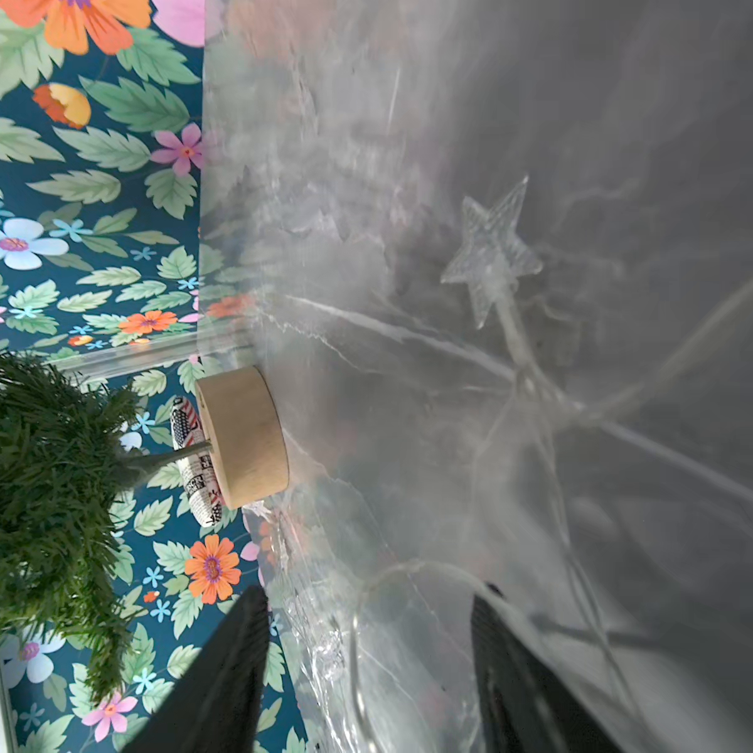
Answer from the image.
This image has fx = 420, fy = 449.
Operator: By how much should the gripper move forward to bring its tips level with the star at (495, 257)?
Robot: 4.5 centimeters
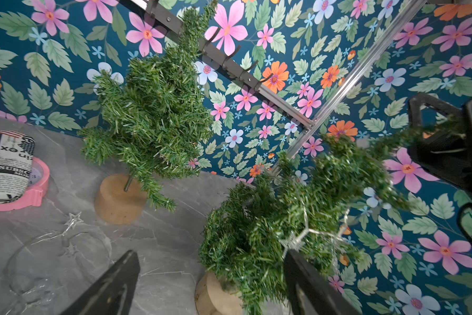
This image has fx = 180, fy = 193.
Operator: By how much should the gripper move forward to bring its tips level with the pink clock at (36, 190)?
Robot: 20.3 centimeters
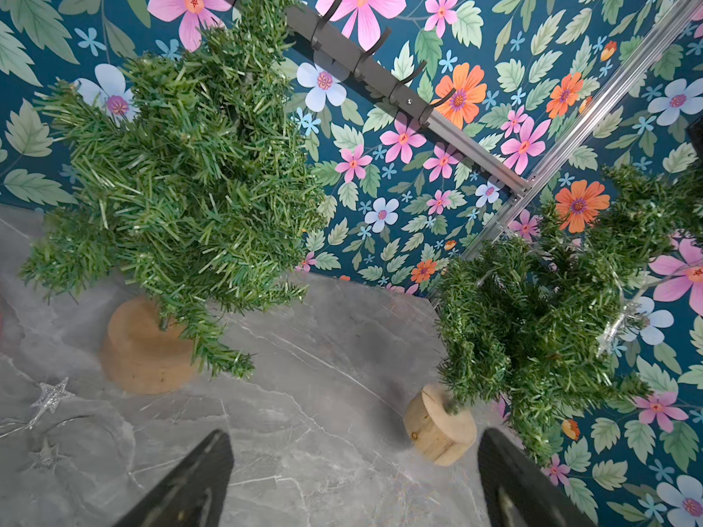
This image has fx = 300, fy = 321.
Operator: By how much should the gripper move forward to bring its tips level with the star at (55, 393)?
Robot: 16.3 centimeters
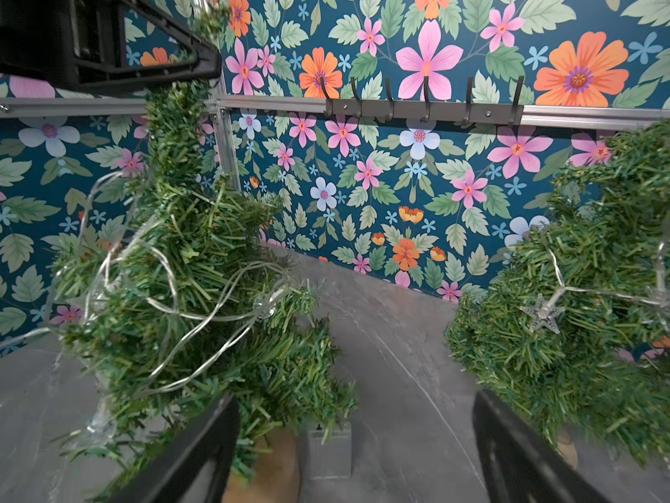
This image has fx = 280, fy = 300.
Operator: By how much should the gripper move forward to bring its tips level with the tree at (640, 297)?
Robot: 9.7 centimeters
